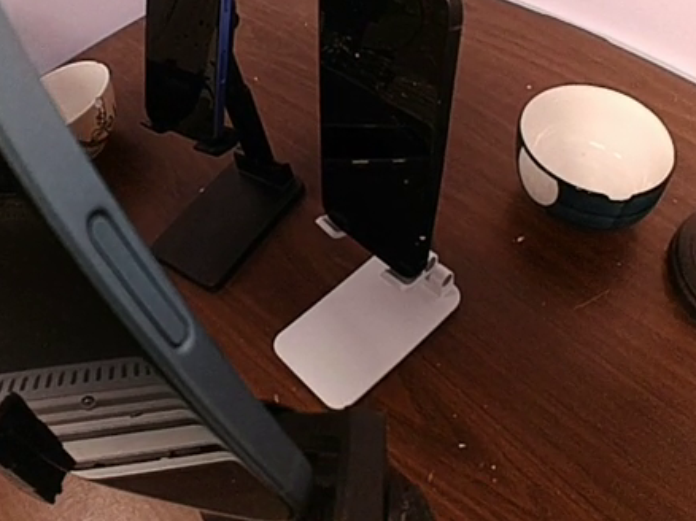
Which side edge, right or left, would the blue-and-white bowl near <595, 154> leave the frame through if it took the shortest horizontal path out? right
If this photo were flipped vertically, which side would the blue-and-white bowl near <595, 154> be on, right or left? right
